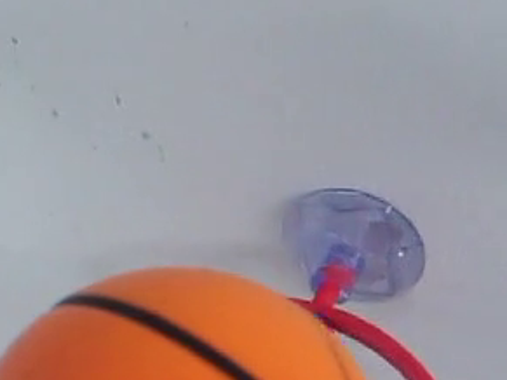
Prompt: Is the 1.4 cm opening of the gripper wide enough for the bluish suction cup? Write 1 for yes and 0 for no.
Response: 0

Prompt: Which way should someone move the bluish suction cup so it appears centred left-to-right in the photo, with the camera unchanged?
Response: left

